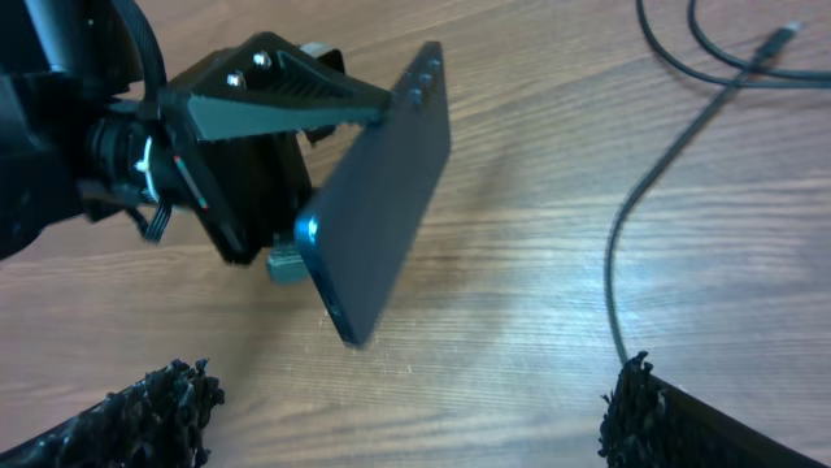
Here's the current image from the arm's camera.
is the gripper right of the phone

Yes

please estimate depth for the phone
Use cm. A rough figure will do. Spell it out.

Sixteen centimetres

